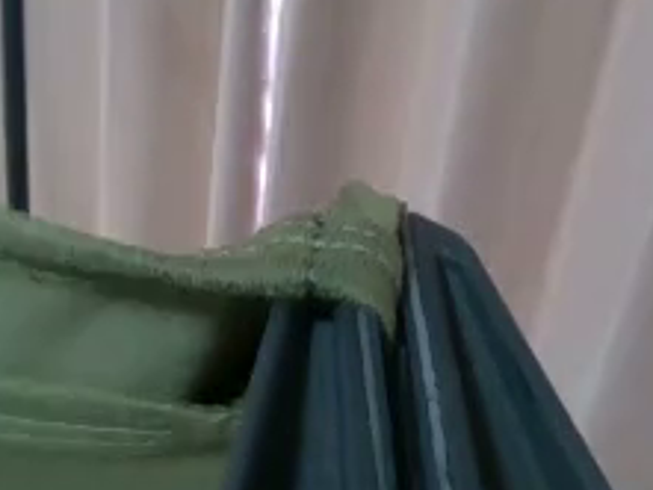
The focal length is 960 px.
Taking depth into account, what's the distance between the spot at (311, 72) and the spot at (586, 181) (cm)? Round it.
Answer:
25 cm
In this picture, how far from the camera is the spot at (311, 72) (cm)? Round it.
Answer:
84 cm
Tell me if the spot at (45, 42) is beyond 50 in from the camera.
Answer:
no
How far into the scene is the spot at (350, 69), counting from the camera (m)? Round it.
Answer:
0.80 m
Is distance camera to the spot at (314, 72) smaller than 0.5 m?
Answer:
no
